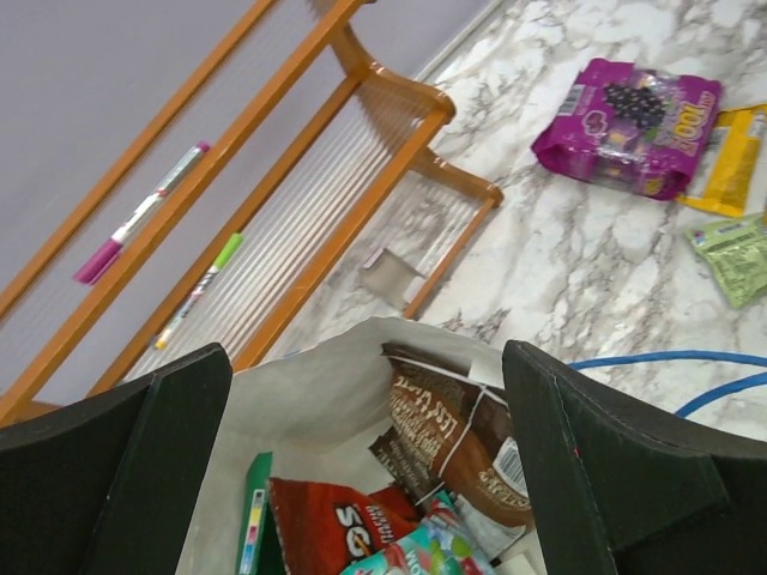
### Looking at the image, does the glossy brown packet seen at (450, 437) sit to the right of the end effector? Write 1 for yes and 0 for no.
1

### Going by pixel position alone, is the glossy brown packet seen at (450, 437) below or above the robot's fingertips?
In the image, the glossy brown packet seen at (450, 437) is below the robot's fingertips.

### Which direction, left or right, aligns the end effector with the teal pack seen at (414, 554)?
Right, no doubt.

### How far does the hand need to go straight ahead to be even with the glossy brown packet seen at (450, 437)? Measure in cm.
6.8 centimetres from the fingertips.

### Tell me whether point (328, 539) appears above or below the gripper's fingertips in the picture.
In the picture, point (328, 539) is below the gripper's fingertips.

